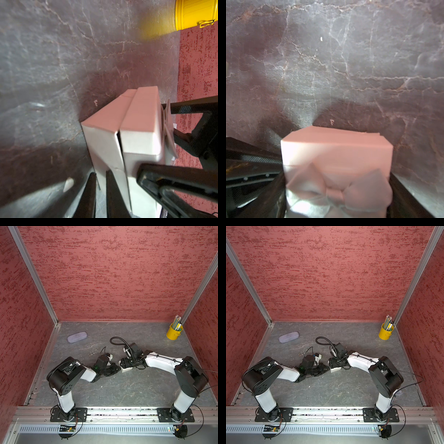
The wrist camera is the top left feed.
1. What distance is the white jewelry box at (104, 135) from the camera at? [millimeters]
The camera is 78 mm from the white jewelry box at (104, 135).
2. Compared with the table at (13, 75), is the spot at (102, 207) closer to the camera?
No.
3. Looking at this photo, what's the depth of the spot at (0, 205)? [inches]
2.0 in from the camera.
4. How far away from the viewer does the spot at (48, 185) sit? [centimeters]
7.1 cm or so.
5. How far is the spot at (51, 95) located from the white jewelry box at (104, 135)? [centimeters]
That's roughly 3.9 cm.
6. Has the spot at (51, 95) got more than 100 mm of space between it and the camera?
No.
